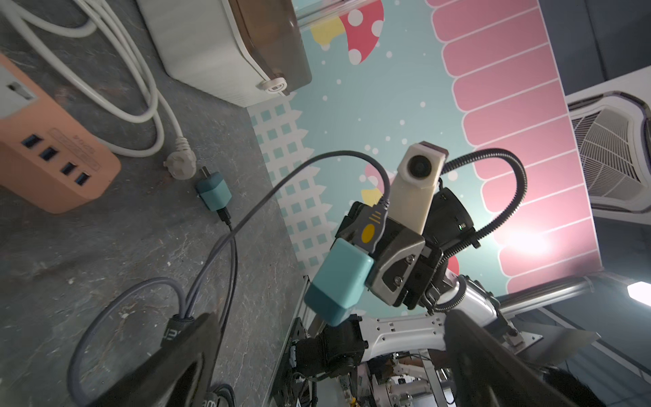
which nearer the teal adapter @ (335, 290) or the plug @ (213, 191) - the teal adapter
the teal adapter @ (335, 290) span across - 3 cm
